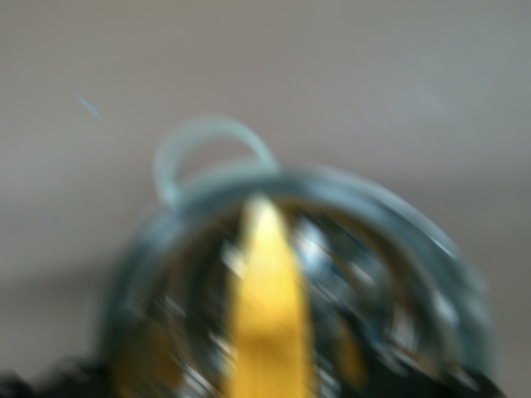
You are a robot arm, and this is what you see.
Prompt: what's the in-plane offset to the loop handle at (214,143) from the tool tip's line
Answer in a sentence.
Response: You'd go 4.0 cm to the left and 9.7 cm up.

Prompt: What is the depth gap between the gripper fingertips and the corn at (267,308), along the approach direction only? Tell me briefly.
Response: Close to 1.3 cm.

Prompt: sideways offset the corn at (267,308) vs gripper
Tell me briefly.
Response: Maybe 1.1 cm to the right.

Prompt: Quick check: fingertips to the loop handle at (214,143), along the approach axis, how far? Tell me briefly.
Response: Close to 16.4 cm.

